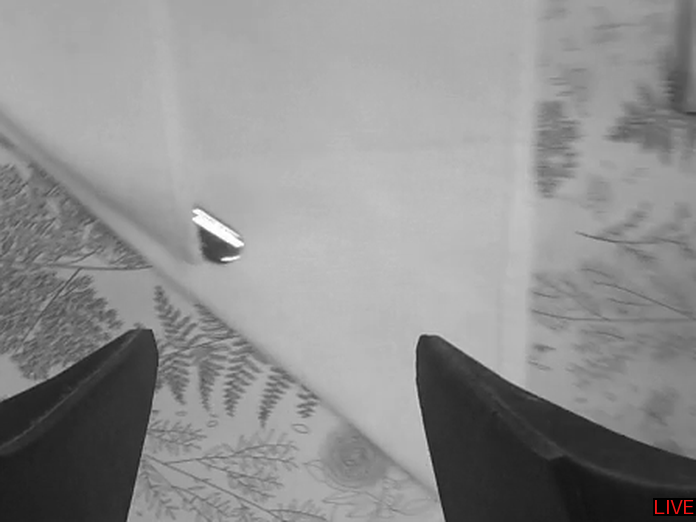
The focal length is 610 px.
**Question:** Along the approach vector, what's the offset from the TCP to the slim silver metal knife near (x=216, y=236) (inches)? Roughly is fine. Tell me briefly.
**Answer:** 5 inches more.

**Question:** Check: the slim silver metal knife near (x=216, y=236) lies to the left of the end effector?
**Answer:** Yes

